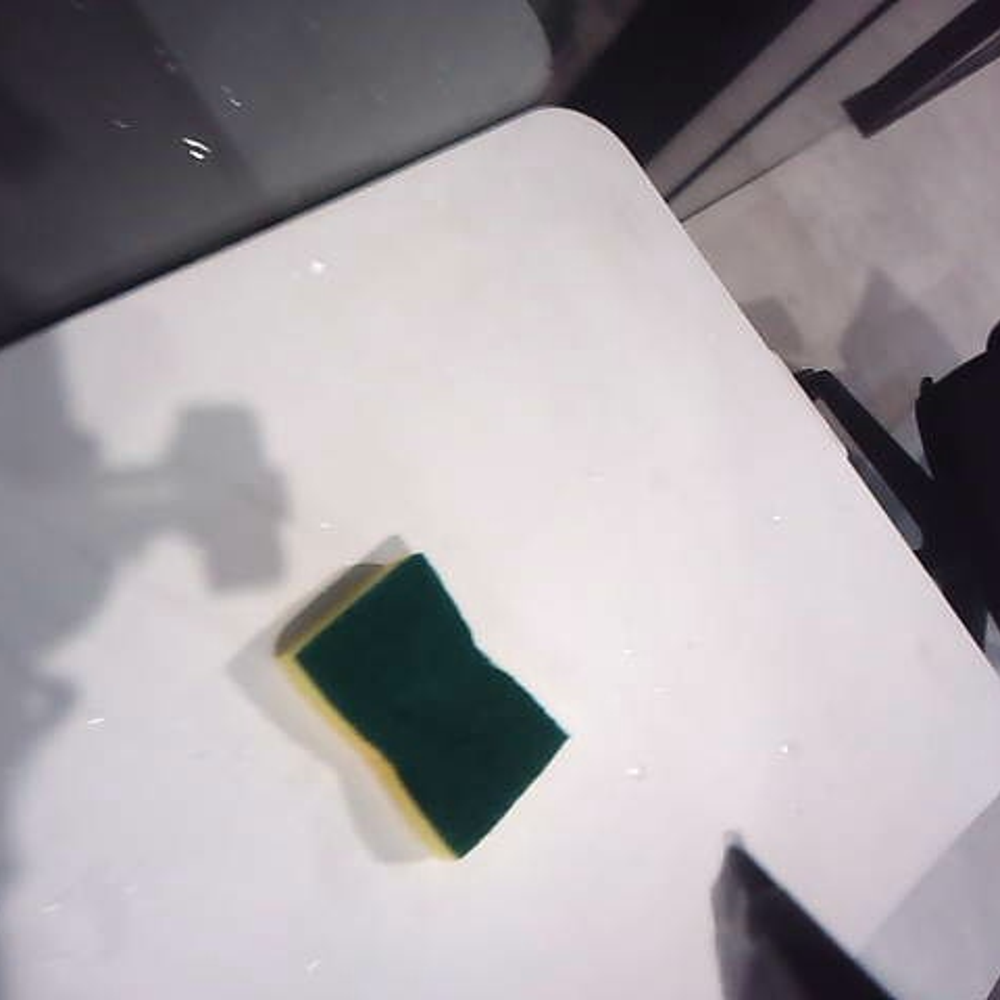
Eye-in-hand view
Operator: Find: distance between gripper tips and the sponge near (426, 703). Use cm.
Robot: About 28.7 centimetres.
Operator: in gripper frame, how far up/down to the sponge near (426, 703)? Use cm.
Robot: Down 17.5 centimetres.
